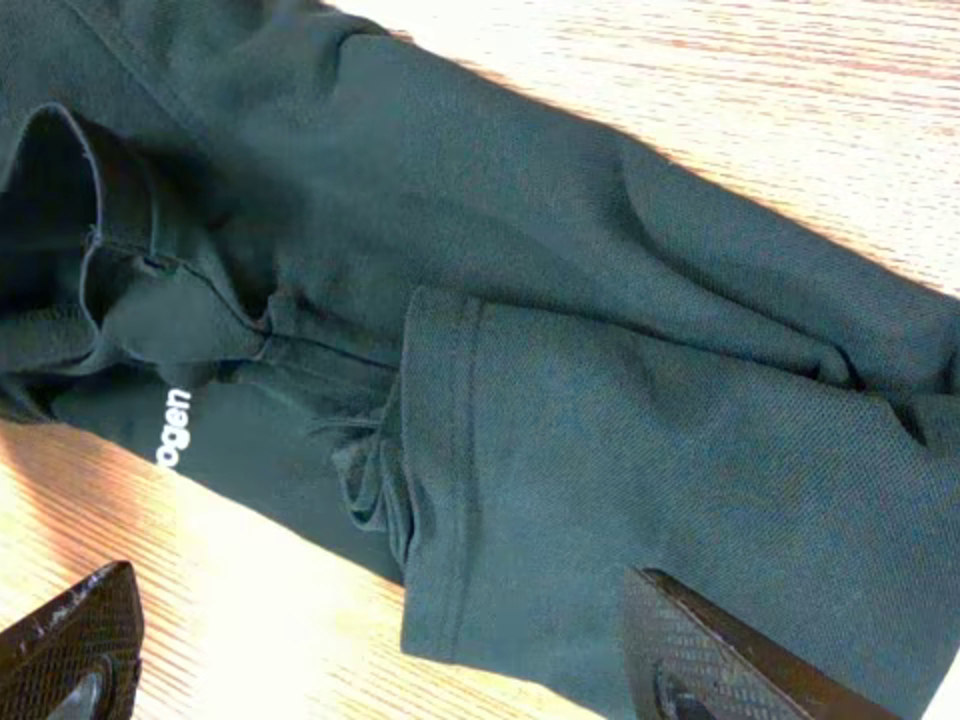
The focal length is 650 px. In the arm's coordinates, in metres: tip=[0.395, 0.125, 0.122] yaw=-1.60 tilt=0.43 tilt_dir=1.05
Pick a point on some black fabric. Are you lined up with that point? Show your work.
Black fabric: at (549, 377)
Where the gripper would land: (530, 402)
Offset right in the picture ≈ 0.005 m
Offset up in the picture ≈ 0.007 m
Picture right, in the arm's axes = (cos(yaw), sin(yaw)) = (cos(-1.60), sin(-1.60)) = (-0.029, -1.000)
Picture up, in the arm's axes = (-sin(yaw), cos(yaw)) = (1.000, -0.029)
Move = offset right · picture right + offset up · picture up = 0.005 · (-0.029, -1.000) + 0.007 · (1.000, -0.029) = (0.007, -0.005) m
New position = tip + move = (0.395, 0.125) + (0.007, -0.005) = (0.402, 0.120) m
Distance to move = √(0.007² + (-0.005)²) = 0.009 m
Lined up (within 0.02 m)? 0.009 < 0.02, so yes
